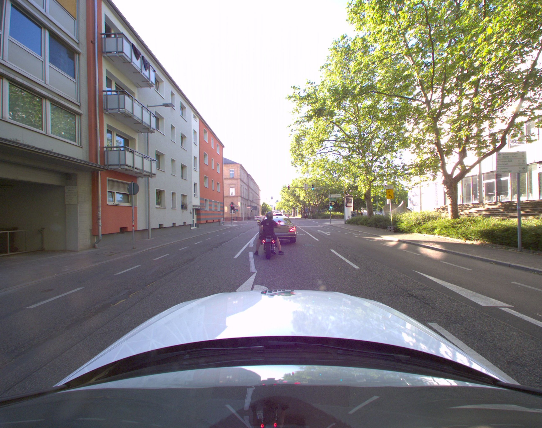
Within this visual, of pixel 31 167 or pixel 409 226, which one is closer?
pixel 31 167

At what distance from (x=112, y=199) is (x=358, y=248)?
503 inches

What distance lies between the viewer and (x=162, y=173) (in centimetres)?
1508

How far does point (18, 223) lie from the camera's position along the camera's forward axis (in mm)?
9048

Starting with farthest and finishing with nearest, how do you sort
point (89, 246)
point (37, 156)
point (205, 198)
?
1. point (205, 198)
2. point (89, 246)
3. point (37, 156)

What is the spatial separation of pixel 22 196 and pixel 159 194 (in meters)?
6.83

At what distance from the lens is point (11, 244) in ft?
28.4

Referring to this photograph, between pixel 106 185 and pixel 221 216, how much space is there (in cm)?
2016

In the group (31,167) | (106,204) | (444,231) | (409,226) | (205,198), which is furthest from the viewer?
(205,198)

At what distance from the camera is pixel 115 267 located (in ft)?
21.3

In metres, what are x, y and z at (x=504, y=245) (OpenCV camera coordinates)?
(8.95, 1.24, 7.91)

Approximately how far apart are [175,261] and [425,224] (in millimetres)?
13535

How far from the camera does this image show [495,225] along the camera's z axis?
8566mm

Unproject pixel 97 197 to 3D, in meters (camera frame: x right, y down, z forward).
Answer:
(-8.38, -0.71, 9.56)

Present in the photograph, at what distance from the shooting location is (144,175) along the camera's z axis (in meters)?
11.9

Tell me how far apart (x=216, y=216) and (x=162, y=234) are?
12901 millimetres

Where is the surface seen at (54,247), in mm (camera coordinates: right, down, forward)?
(-9809, 1518, 9043)

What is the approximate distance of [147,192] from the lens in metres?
13.3

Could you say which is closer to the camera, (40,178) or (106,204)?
(40,178)

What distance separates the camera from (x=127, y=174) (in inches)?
454

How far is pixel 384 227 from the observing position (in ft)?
55.9

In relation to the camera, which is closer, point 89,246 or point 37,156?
point 37,156

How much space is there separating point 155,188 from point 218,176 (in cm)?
1563
